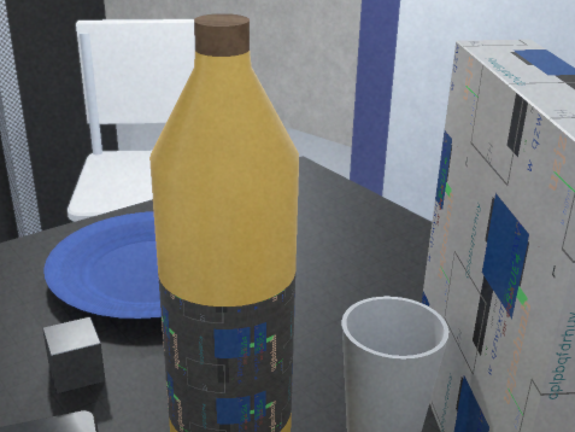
- farther target (the block near (74,355), pixel (512,285)): The block near (74,355).
- depth at the cup near (389,380): 48 cm.
- pixel (522,293) camera range: 41 cm.
- pixel (522,293) / the bottle near (227,266) distance: 16 cm.
